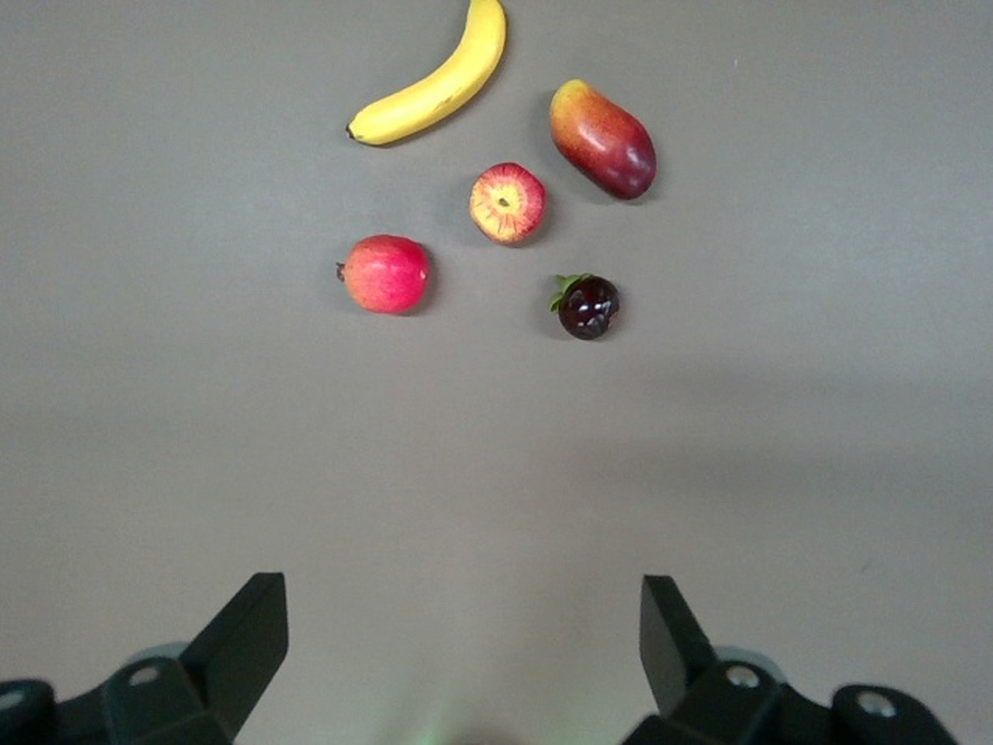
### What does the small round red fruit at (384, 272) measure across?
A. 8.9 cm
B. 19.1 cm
A

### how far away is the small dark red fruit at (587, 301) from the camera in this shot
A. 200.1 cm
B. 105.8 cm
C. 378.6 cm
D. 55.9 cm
D

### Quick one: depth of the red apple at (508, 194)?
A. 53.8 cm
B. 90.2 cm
A

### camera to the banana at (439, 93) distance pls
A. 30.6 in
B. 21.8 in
B

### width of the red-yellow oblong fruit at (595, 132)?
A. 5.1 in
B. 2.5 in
B

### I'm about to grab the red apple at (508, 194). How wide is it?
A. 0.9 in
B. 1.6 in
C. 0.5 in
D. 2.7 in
D

